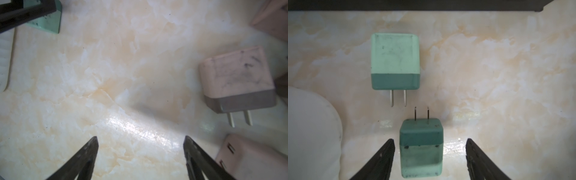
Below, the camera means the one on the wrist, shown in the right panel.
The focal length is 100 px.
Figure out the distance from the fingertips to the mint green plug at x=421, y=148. 0.4in.
